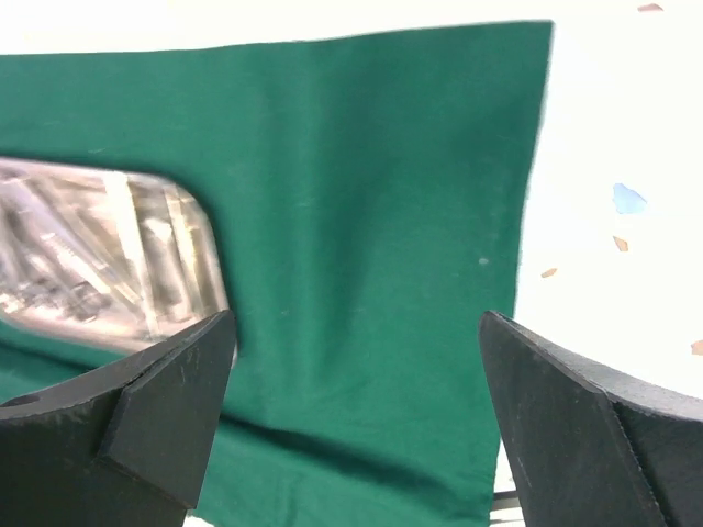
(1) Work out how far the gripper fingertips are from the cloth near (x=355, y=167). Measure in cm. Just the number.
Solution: 10.5
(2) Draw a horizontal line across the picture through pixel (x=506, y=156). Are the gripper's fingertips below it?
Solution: yes
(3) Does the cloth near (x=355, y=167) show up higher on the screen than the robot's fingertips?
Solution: yes
